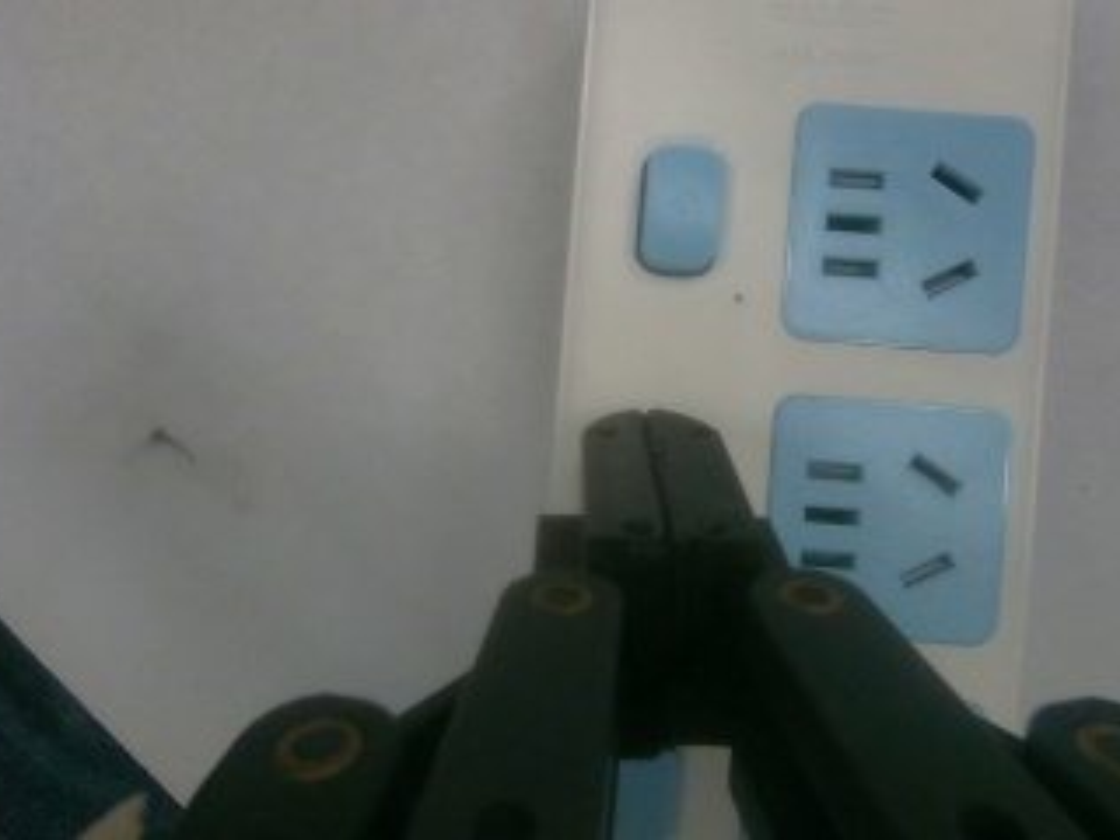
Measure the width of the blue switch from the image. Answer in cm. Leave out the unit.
1.2
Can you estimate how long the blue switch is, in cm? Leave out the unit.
1.8
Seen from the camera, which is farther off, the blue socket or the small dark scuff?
small dark scuff
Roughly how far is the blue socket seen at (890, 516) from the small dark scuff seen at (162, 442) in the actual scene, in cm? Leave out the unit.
12.6
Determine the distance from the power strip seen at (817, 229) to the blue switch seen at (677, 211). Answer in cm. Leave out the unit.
2.0
